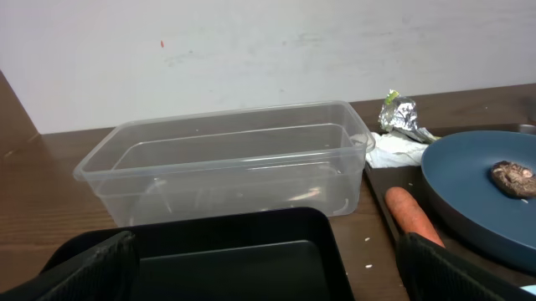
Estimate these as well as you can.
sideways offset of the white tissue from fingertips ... 7.2 inches right.
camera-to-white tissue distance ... 15.4 inches.
